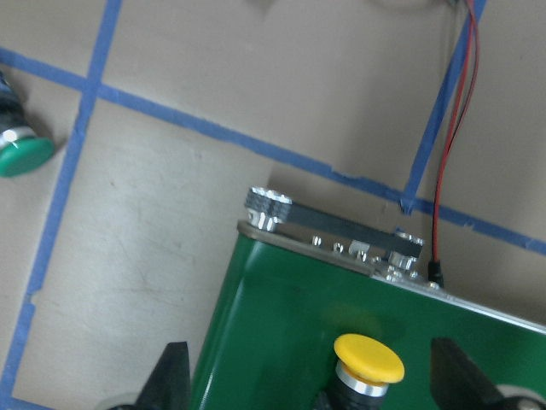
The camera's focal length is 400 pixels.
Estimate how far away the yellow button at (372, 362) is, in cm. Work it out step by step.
Actual span ≈ 4.1 cm
Endpoints: (335, 342), (402, 378)
Span in the image = √((402 - 335)² + (378 - 342)²) = 76 px
Depth = focal length × actual span / span in the image = 400 × 4.1 / 76 = 21.6 cm
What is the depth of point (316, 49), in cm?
28.1
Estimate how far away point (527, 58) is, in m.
0.29
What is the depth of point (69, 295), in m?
0.29
